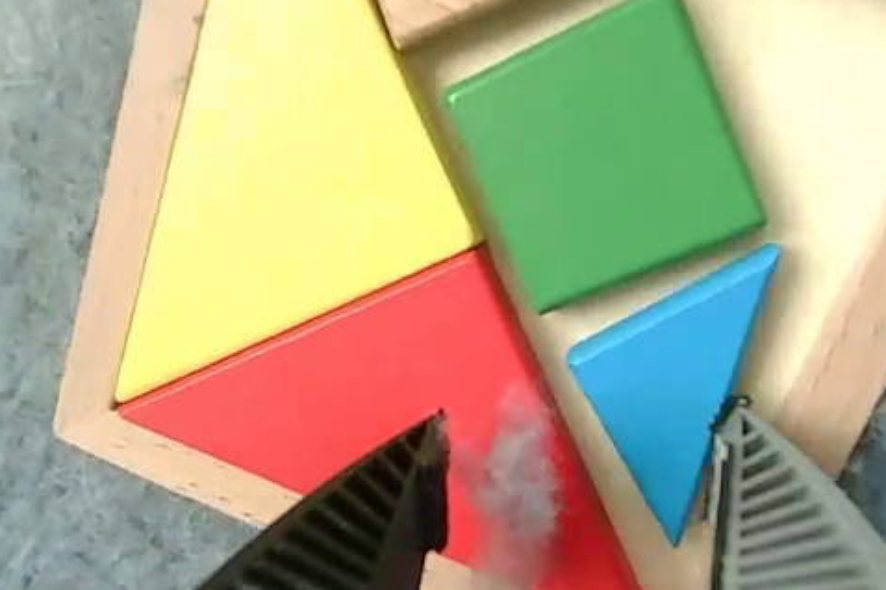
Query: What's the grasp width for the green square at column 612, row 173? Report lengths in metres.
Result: The green square at column 612, row 173: about 0.035 m.
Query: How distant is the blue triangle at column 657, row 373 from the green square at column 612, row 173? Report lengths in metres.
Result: That's roughly 0.030 m.
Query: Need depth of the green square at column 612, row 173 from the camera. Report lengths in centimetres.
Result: About 11.8 cm from the camera.
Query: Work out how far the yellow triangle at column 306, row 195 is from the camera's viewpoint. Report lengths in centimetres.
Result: Roughly 12.7 cm.
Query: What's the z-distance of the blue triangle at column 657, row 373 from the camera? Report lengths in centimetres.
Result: About 12.4 cm from the camera.
